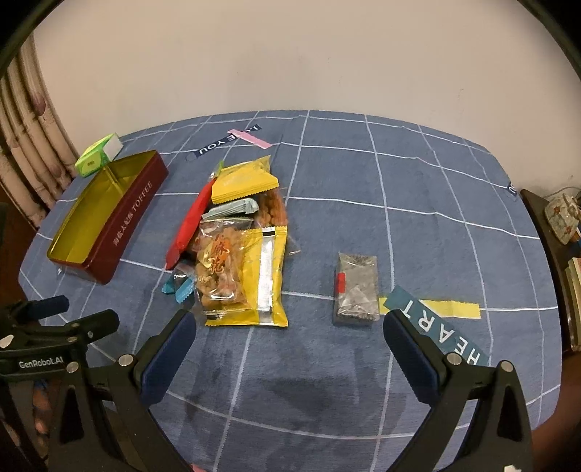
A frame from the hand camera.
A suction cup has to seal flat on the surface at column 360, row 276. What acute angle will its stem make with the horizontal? Approx. 89 degrees.
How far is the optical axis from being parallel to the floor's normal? Approx. 37 degrees.
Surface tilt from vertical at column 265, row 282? Approx. 87 degrees.
